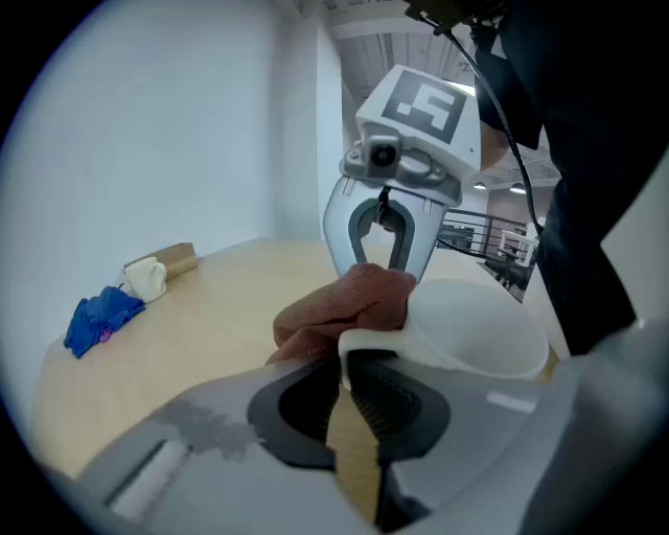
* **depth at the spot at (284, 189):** 0.888 m
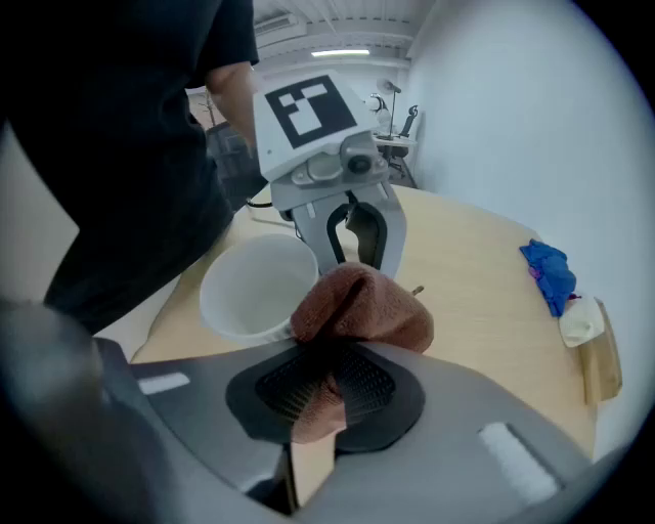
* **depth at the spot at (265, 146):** 0.084 m
